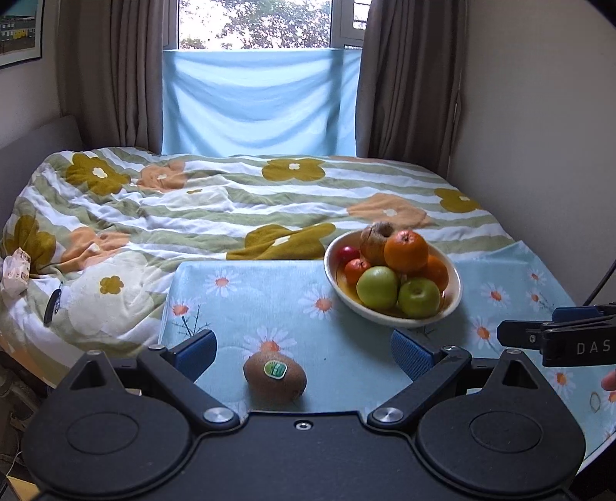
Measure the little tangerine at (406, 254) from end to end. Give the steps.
Real size ≈ 5.4 cm
Edges: (406, 229), (406, 273)
Size in the image = 273 − 229 = 44 px
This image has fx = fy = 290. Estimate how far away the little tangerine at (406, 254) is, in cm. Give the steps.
Distance = focal length × real size ÷ size in the image = 290 × 5.4 ÷ 44 = 35.6 cm
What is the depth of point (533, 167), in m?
0.808
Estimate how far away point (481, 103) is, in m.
1.025
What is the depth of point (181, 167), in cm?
112.7
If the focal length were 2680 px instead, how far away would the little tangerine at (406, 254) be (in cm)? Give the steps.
Distance = focal length × real size ÷ size in the image = 2680 × 5.4 ÷ 44 = 328.9 cm
